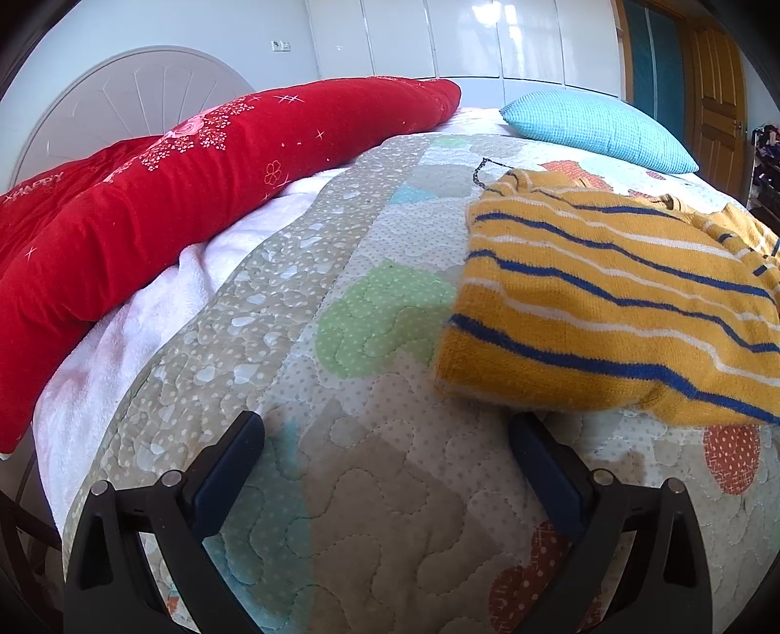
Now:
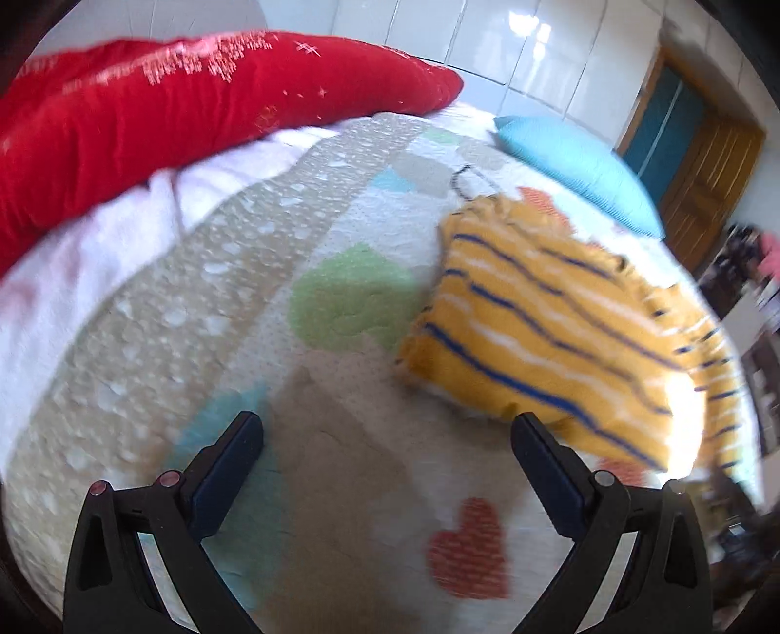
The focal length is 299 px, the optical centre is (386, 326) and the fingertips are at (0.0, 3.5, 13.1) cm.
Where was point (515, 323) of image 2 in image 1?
[565, 290]
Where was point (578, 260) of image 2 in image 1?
[618, 205]
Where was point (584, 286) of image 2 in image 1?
[634, 231]
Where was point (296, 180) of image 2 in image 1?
[313, 220]
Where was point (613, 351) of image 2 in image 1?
[688, 293]
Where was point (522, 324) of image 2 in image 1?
[574, 290]
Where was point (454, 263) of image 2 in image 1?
[475, 245]
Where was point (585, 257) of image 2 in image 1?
[626, 201]
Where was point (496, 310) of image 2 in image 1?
[537, 283]
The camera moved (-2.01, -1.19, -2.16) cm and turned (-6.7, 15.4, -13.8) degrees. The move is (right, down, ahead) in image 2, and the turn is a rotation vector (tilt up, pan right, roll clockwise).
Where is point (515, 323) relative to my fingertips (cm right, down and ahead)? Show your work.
Match in image 1: (565, 290)
Lens distortion: too large to triangulate
Estimated depth ~ 13.9 cm
Right of the camera ~ 6.4 cm
Down from the camera ~ -0.1 cm
From the fingertips = (right, down, depth) - fingertips = (6.4, -0.1, 13.9) - (0.0, 3.5, 13.1) = (6.4, -3.6, 0.8) cm
Between the fingers? no
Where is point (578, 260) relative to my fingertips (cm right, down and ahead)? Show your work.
Match in image 1: (618, 205)
Lens distortion: too large to triangulate
Estimated depth ~ 18.6 cm
Right of the camera ~ 14.3 cm
Down from the camera ~ -4.9 cm
From the fingertips = (right, down, depth) - fingertips = (14.3, -4.9, 18.6) - (0.0, 3.5, 13.1) = (14.3, -8.4, 5.5) cm
Between the fingers? no
